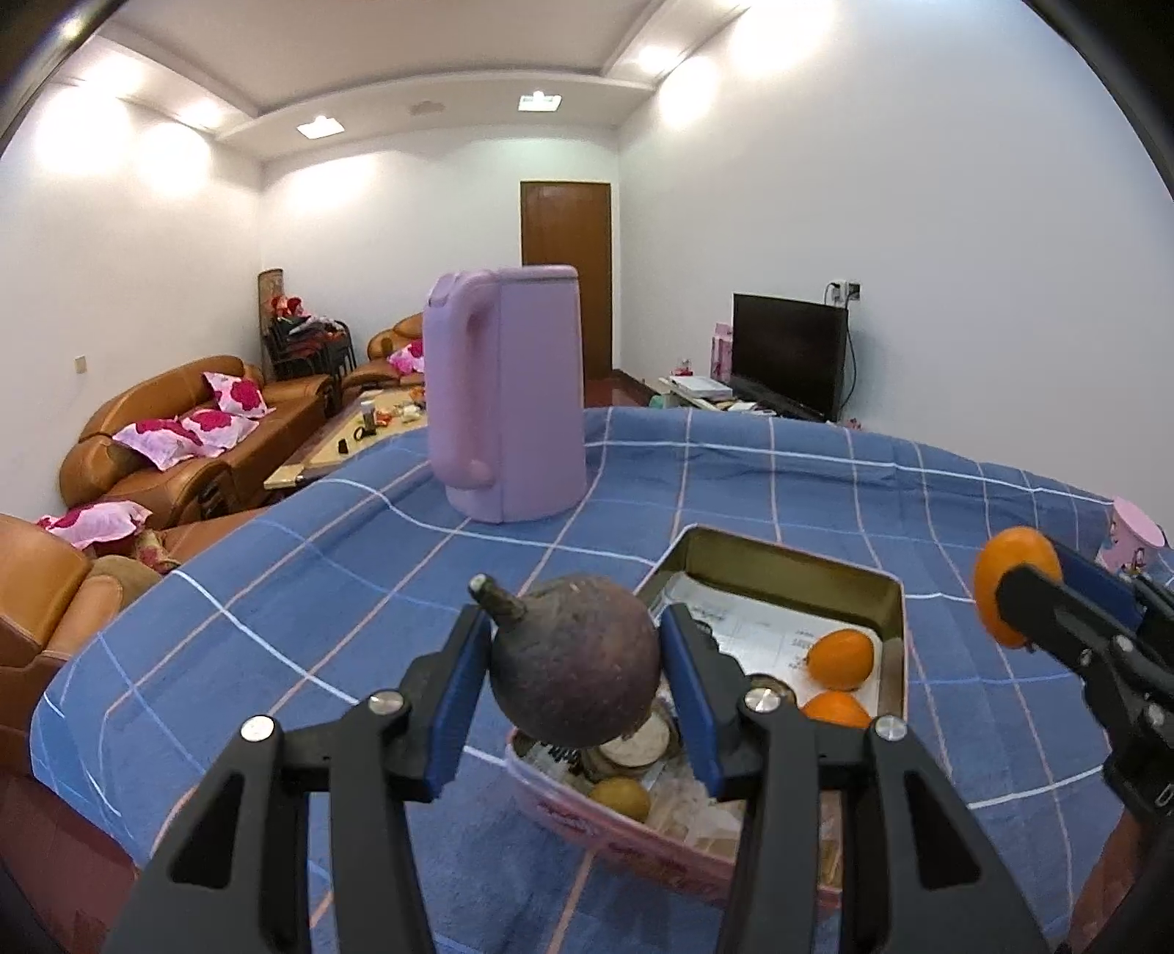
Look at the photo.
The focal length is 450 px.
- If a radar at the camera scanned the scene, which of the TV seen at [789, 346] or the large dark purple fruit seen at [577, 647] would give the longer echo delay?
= the TV
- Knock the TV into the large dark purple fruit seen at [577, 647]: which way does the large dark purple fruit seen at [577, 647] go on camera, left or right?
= left
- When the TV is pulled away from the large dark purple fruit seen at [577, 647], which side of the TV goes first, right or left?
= right
